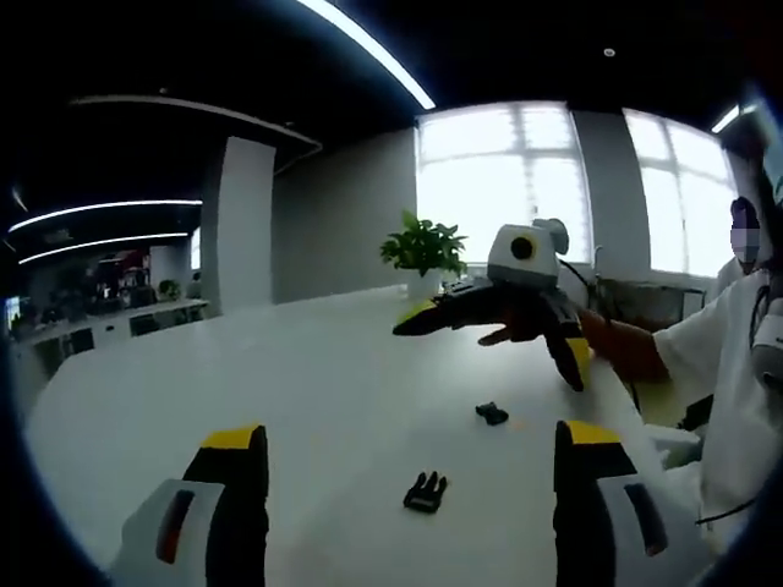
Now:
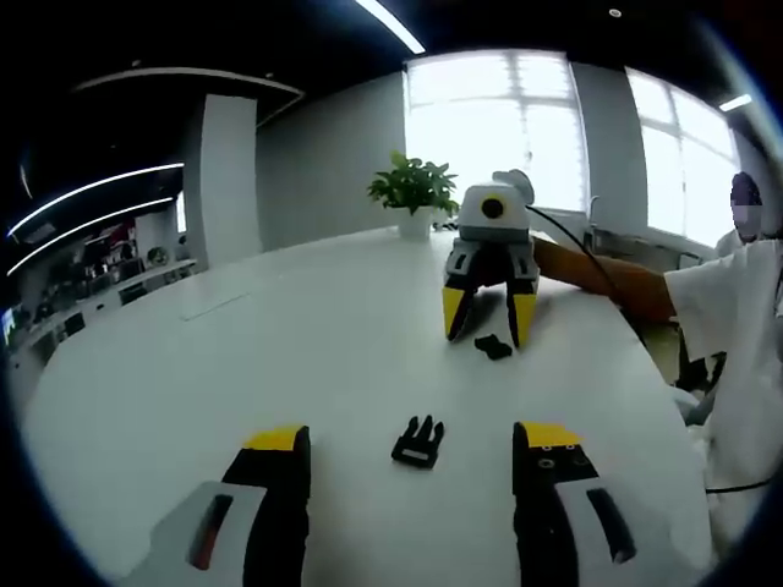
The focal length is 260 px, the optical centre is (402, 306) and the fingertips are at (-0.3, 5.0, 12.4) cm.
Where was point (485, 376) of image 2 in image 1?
[485, 436]
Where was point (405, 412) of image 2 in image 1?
[413, 468]
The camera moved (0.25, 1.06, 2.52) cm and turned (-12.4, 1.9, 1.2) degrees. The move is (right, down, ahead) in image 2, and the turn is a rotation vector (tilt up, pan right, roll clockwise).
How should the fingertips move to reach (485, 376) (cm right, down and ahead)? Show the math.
In image 1: (485, 436)
Lens distortion: too large to triangulate
Depth ≈ 17.0 cm
Right of the camera ≈ 5.7 cm
Down from the camera ≈ 4.8 cm
From the fingertips = (right, down, depth) - fingertips = (5.7, 4.8, 17.0) - (-0.3, 5.0, 12.4) = (6.0, -0.2, 4.6) cm
If I closed now, would that point be between the fingertips? no
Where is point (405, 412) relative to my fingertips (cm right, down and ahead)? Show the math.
In image 1: (413, 468)
Lens distortion: too large to triangulate
Depth ≈ 14.3 cm
Right of the camera ≈ 0.2 cm
Down from the camera ≈ 6.2 cm
From the fingertips = (right, down, depth) - fingertips = (0.2, 6.2, 14.3) - (-0.3, 5.0, 12.4) = (0.5, 1.2, 1.9) cm
If I closed now, would that point be between the fingertips? no
